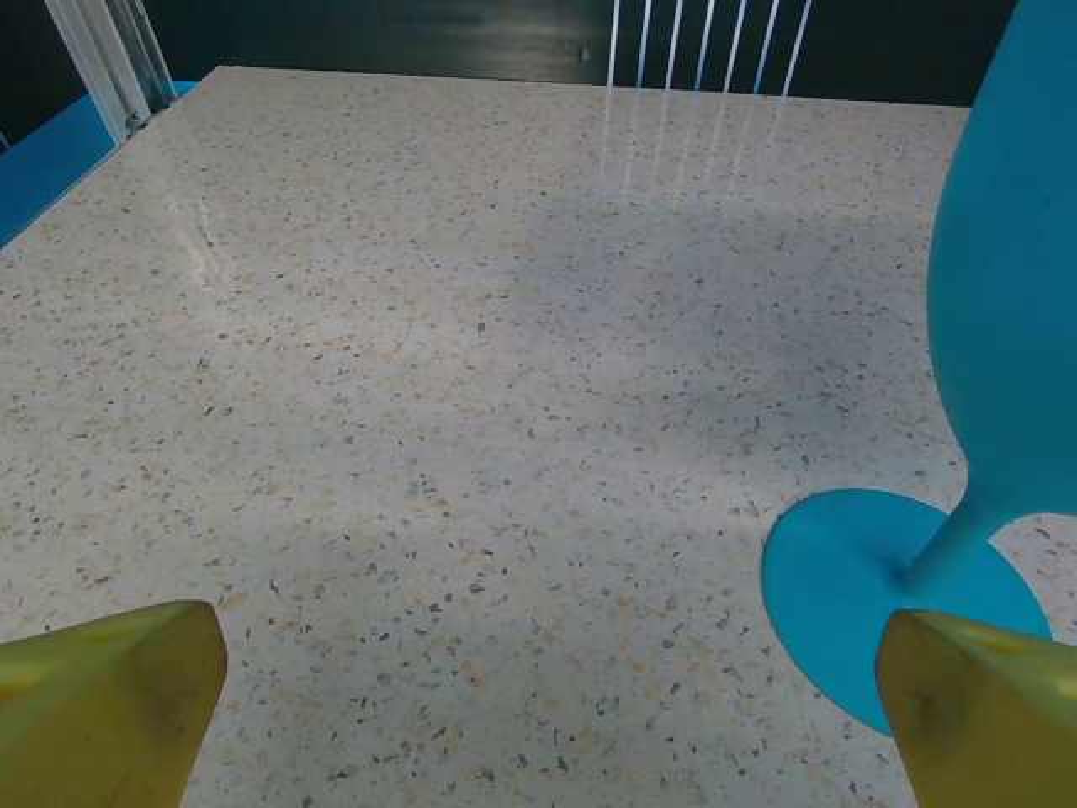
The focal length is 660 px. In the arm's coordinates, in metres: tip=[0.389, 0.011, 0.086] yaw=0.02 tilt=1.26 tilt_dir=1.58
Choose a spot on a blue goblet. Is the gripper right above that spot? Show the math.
Blue goblet: at (850, 556)
Spot straight below the gripper: (537, 791)
Offset right in the picture ~ 0.087 m
Offset up in the picture ~ 0.059 m
Picture right, in the arm's axes = (cos(yaw), sin(yaw)) = (cos(0.02), sin(0.02)) = (1.000, 0.020)
Picture up, in the arm's axes = (-sin(yaw), cos(yaw)) = (-0.020, 1.000)
Move = offset right * picture right + offset up * picture up = 0.087 * (1.000, 0.020) + 0.059 * (-0.020, 1.000) = (0.086, 0.061) m
Goal = tip + move = (0.389, 0.011) + (0.086, 0.061) = (0.475, 0.072) m
Length of the move = sqrt(0.086**2 + 0.061**2) = 0.105 m
Lined up (within 0.02 m)? 0.105 >= 0.02, so no
